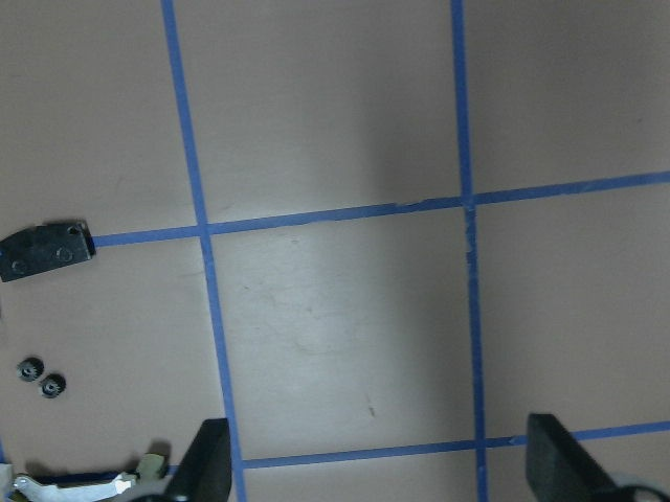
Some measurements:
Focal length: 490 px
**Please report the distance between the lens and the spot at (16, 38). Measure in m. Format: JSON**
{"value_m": 0.431}

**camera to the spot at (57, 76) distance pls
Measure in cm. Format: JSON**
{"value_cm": 43.6}

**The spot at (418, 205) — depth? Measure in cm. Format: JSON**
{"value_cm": 45.3}

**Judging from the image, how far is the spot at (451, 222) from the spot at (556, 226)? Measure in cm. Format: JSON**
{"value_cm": 9.8}

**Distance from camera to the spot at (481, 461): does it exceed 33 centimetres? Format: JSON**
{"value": true}

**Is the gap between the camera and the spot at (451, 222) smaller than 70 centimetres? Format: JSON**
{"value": true}

